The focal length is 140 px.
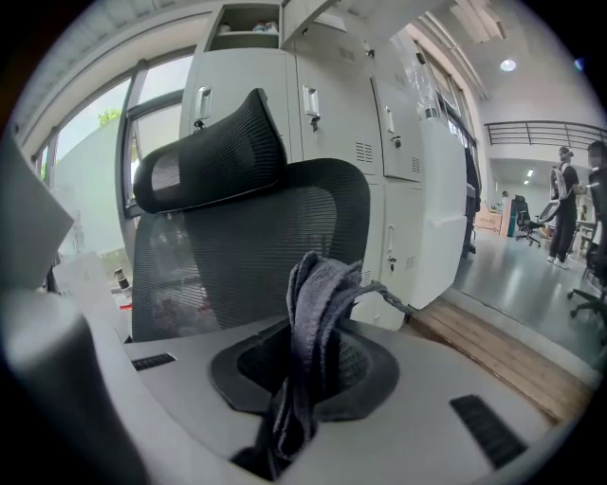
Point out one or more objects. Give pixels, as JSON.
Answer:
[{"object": "cloth", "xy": [318, 304]}]

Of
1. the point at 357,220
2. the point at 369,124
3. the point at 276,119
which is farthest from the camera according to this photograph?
the point at 369,124

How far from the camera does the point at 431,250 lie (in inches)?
23.58

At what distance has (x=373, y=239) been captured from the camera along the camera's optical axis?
1.614ft

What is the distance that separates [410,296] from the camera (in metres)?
0.70

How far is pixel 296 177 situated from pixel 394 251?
1.770 feet

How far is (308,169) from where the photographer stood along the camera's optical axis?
0.582 feet

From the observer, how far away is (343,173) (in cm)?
16.6

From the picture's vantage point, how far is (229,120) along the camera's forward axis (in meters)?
0.14

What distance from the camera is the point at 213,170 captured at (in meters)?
0.17

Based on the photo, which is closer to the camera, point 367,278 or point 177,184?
point 177,184

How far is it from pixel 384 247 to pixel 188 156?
625 millimetres

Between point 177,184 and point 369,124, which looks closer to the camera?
point 177,184

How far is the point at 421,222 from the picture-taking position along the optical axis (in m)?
0.58

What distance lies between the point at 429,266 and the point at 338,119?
79.2 cm

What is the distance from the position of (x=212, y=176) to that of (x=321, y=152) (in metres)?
0.30

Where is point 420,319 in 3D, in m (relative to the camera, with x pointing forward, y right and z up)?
(0.709, 0.714, -0.479)

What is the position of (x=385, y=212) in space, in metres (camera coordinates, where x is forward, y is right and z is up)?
(0.486, 0.286, 0.116)
